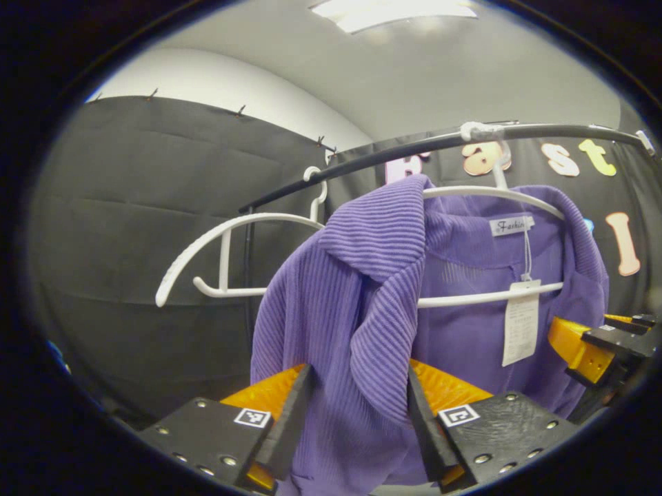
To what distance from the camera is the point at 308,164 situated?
1301 mm

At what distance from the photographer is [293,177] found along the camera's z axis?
1.200 metres

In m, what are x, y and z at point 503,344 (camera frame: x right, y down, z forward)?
(0.155, 0.100, 0.136)

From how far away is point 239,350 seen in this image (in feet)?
2.682

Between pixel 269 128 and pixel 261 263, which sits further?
pixel 269 128

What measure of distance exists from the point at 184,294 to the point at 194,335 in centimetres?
19.5

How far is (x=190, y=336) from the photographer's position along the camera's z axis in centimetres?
70.2

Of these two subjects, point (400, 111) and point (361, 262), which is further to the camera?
point (400, 111)

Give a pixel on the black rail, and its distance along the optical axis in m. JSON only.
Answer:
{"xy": [389, 151], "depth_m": 0.236}

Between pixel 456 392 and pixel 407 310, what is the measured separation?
0.175ft

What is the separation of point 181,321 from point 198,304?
116 mm

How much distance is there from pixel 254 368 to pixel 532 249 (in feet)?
0.856

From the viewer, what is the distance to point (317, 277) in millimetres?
127

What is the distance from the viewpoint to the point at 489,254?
152 millimetres

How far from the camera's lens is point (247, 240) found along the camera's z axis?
0.465 meters

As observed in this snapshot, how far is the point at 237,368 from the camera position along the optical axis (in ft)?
2.559

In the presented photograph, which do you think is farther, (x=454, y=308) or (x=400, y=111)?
(x=400, y=111)

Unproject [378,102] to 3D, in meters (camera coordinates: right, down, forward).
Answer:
(0.496, -1.884, 1.935)
